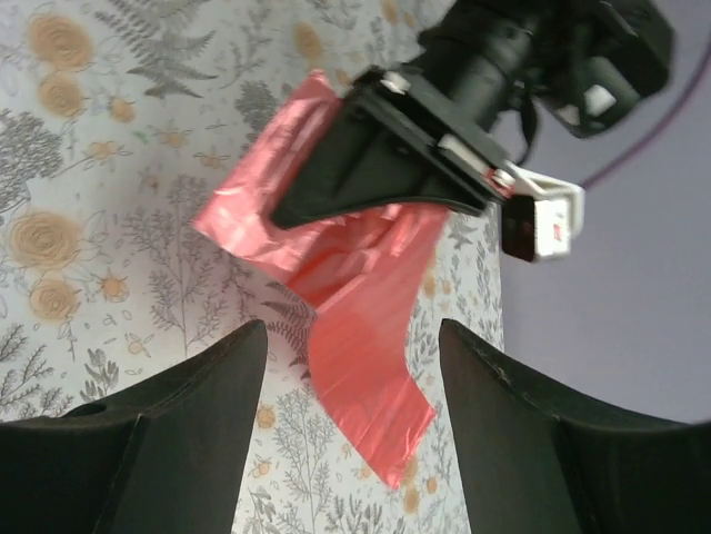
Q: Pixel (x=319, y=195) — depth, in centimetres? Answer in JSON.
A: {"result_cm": 24}
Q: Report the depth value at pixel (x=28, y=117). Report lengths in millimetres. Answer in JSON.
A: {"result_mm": 300}
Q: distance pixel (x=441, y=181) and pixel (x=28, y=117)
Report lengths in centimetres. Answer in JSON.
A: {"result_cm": 29}
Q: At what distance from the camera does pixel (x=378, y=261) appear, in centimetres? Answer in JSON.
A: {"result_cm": 27}
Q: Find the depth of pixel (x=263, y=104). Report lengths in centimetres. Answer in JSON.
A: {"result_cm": 43}
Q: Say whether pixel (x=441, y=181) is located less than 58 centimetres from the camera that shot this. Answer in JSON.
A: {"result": true}
